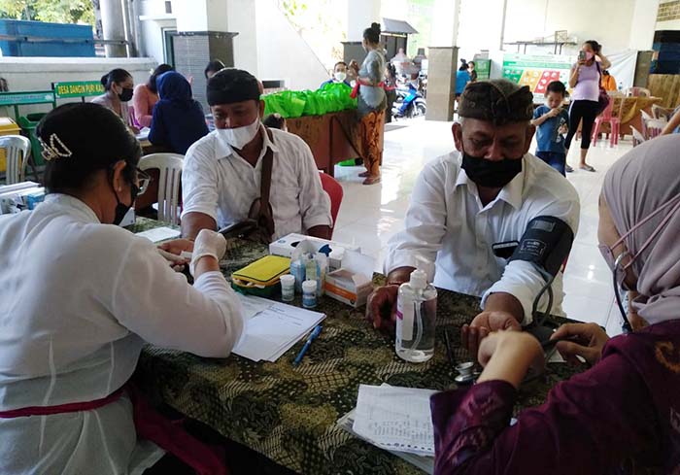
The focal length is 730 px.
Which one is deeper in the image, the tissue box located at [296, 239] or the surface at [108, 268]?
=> the tissue box located at [296, 239]
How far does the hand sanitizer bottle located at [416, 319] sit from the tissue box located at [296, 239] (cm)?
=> 63 centimetres
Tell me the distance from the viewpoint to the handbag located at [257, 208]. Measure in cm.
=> 259 centimetres
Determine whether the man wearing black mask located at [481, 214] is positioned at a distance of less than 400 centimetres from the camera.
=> yes
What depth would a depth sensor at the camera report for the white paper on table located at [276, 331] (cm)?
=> 174 centimetres
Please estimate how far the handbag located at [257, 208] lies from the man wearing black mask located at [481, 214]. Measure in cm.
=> 85 centimetres
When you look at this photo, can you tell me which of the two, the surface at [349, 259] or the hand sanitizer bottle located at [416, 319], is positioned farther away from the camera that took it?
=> the surface at [349, 259]
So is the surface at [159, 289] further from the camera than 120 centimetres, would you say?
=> yes
